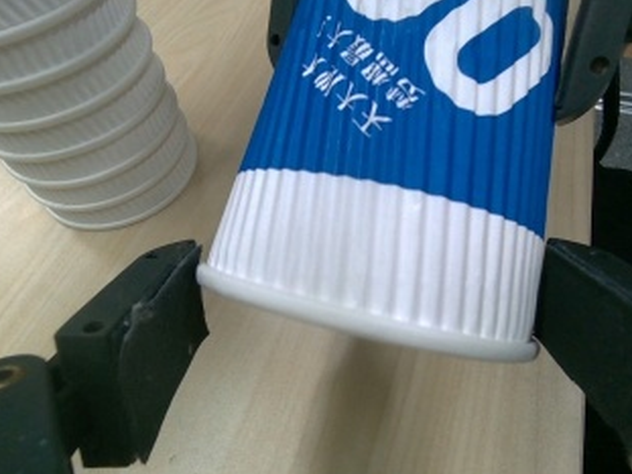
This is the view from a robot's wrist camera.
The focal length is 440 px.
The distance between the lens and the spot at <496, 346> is 2.9 inches.
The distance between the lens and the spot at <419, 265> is 2.8 inches.
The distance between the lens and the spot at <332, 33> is 3.2 inches.
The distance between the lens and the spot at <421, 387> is 6.0 inches.
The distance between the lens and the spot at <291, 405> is 6.1 inches.
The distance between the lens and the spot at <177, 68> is 10.8 inches.
